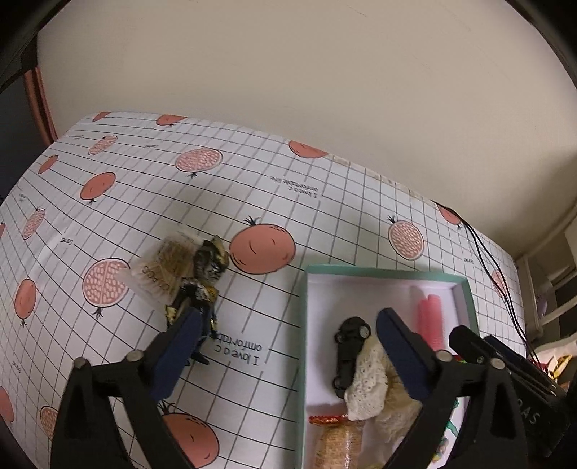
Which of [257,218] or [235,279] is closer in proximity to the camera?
[235,279]

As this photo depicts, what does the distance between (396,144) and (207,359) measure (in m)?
0.426

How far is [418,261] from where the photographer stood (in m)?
0.262

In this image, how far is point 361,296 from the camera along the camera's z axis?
220 millimetres

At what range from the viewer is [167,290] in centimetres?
16.9

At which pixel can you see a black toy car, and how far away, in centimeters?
(351, 352), 16.9 centimeters

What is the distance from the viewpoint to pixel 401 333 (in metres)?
0.081

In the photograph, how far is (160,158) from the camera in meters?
0.288

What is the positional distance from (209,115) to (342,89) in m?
0.264

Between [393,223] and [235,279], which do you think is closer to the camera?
[235,279]

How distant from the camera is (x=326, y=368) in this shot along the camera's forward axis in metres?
0.177

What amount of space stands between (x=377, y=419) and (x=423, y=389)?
119 mm

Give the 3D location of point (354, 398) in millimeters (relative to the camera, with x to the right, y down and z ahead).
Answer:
(48, 109, 128)

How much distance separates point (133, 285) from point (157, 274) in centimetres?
2.8

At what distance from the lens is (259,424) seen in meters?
0.144

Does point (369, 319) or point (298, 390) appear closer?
point (298, 390)

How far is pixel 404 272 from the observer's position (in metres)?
0.216

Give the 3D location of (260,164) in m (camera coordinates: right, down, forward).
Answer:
(-0.040, -0.123, 0.307)
